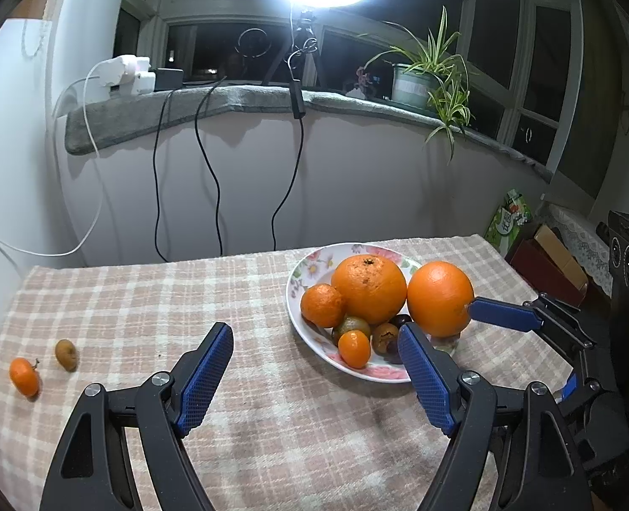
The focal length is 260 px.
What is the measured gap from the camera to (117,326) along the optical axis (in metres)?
0.195

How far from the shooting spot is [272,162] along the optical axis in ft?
1.415

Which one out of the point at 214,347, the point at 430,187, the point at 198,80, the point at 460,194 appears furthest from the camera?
the point at 198,80

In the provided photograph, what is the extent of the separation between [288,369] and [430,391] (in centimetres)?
15.3

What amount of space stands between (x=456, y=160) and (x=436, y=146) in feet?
0.297

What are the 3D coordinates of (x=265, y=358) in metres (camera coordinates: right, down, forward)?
(-0.042, 0.088, 0.207)

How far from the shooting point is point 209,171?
1.320ft

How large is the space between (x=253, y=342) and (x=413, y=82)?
0.594 metres

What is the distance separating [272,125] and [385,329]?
1.166 ft

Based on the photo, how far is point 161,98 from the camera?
0.292 m

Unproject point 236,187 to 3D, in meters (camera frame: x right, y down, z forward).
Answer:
(-0.140, -0.121, 0.438)

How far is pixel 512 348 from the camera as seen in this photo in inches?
9.31

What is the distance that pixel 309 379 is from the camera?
199 mm

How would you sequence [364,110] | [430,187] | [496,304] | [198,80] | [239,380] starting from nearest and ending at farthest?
[496,304] < [239,380] < [364,110] < [430,187] < [198,80]

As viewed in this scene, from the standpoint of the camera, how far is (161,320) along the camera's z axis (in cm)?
21.3

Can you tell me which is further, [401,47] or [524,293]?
[401,47]

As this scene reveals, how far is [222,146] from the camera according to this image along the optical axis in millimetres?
383

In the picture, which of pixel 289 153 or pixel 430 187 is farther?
pixel 430 187

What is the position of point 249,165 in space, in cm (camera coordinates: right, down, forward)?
(-11.2, -15.5, 42.2)

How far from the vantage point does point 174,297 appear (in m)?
0.239

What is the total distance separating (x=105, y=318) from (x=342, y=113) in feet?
1.506

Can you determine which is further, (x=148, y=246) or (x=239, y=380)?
(x=148, y=246)

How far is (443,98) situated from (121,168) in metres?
0.579
